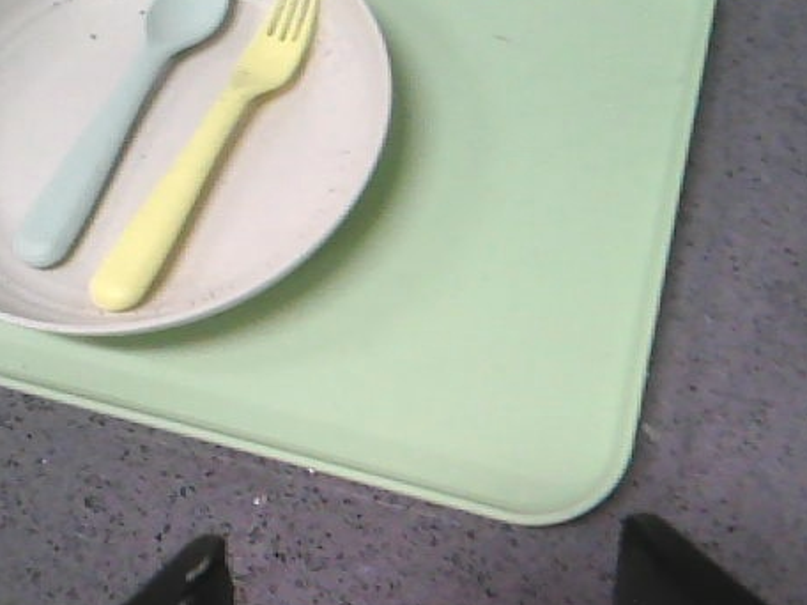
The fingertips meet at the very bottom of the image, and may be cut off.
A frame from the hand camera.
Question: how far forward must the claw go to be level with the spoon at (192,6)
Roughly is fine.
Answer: ~0.30 m

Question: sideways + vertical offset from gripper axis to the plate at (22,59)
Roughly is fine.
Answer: left: 0.17 m / up: 0.06 m

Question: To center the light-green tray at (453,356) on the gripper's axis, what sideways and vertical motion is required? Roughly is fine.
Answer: right: 0.01 m / down: 0.04 m

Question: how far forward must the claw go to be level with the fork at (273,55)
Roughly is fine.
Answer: ~0.28 m

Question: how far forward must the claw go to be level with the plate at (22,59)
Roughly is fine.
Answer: ~0.29 m

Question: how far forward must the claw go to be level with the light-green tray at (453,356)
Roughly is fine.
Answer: ~0.19 m

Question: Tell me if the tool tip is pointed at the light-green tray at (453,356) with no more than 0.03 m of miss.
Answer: no

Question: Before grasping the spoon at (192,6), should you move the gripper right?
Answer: no

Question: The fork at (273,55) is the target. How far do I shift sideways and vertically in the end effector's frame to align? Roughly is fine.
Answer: left: 0.06 m / up: 0.06 m

